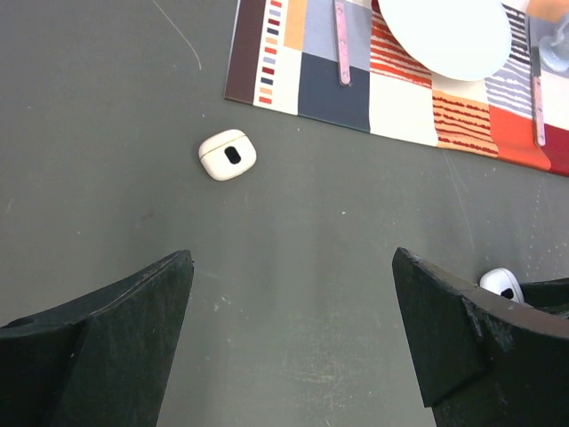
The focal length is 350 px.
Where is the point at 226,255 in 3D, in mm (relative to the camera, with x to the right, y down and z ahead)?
(-61, 40, 336)

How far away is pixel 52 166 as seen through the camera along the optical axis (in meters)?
0.311

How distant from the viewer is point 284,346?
1.087 ft

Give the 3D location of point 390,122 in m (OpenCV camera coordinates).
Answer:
(0.126, -0.114, 0.430)

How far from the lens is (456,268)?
0.408 m

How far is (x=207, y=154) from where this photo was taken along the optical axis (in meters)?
0.333

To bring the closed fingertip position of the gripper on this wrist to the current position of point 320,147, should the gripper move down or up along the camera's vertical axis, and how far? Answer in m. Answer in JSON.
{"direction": "up", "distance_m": 0.095}

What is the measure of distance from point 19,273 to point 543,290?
0.512 m

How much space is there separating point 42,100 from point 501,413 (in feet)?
1.315

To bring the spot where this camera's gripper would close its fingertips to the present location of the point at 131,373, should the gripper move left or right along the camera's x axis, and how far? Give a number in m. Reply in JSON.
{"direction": "left", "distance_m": 0.045}

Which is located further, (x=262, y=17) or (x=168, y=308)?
(x=262, y=17)

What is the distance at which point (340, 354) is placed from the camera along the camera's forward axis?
345mm

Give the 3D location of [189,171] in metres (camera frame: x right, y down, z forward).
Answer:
(-0.099, -0.042, 0.345)

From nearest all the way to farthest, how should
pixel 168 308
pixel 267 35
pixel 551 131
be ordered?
pixel 168 308 < pixel 267 35 < pixel 551 131

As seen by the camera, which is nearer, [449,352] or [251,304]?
[449,352]

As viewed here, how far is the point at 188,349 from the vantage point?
0.307 metres

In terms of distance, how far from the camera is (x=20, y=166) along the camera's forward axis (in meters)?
0.304

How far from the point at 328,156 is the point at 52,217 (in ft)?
0.912

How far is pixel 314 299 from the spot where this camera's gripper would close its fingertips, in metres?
0.214

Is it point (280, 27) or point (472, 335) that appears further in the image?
point (280, 27)

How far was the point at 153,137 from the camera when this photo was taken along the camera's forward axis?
343 mm

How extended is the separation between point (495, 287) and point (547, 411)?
379mm

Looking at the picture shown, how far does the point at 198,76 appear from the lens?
37.3 cm

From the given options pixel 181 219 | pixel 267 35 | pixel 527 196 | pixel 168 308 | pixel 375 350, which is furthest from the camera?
pixel 527 196

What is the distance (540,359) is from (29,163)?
1.235 ft

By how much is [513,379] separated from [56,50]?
1.408 ft

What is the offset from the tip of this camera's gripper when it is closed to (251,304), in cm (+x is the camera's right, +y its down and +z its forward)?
(-3.7, 6.7, 18.3)
